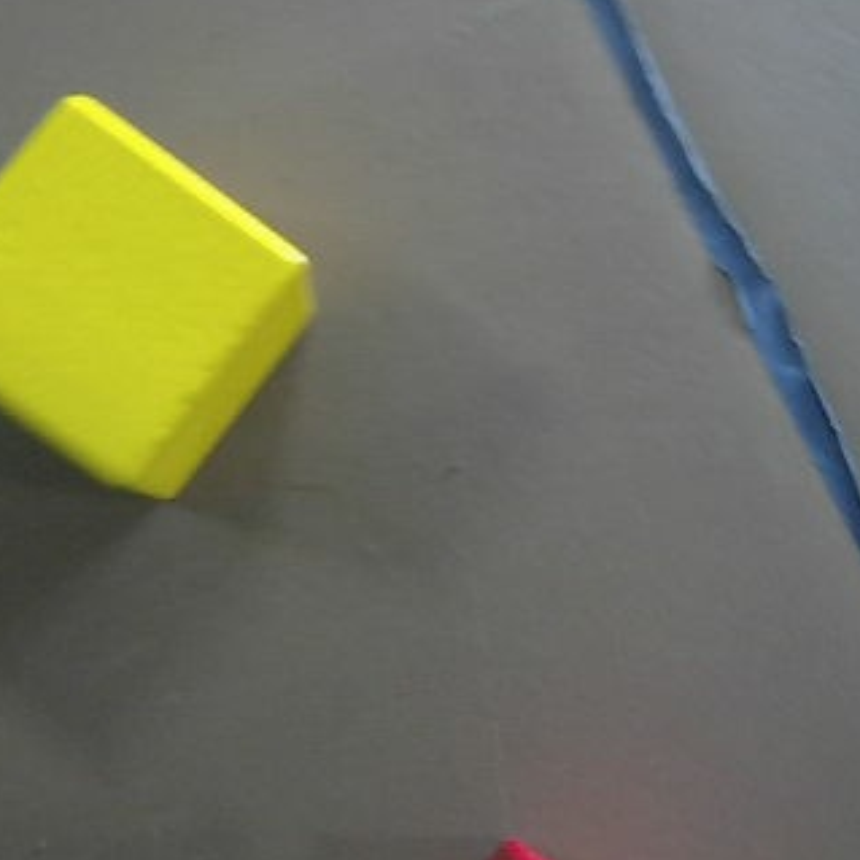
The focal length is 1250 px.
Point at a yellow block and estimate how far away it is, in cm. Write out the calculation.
Pixel: (106, 297)
Edge pixels: (20, 420), (201, 179)
Span in the image = sqrt((201 - 20)^2 + (420 - 179)^2) = 301 px
Real span: about 5.0 cm
Depth = focal length * real span / span in the image = 1250 * 5.0 / 301 = 20.8 cm
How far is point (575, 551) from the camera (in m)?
0.260
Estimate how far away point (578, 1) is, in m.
0.276
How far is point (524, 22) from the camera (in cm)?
27.4
